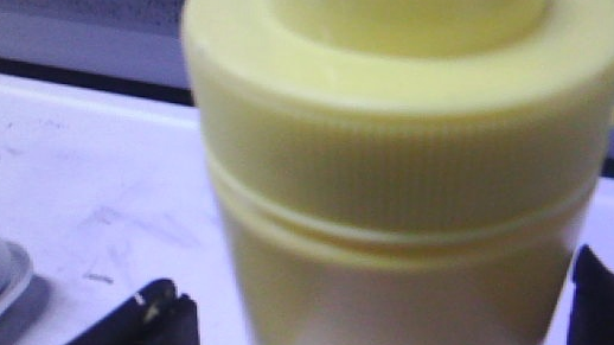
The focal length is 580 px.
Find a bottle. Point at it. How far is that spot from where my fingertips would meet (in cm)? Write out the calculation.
Where the fingertips would meet: pixel (382, 315), depth ≈ 11.7 cm
Bottle: pixel (407, 71), depth ≈ 7.5 cm
Ahead = object depth - fingertip depth = 7.5 - 11.7 = -4.2 cm
Right of the fingertips ≈ 0.2 cm
Down from the fingertips ≈ -4.3 cm
Distance = √(ahead² + right² + down²) = √((-4.2)² + 0.2² + (-4.3)²) = 6.0 cm
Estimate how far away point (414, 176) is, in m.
0.074
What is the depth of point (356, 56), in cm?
7.7
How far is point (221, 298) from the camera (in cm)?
24.7
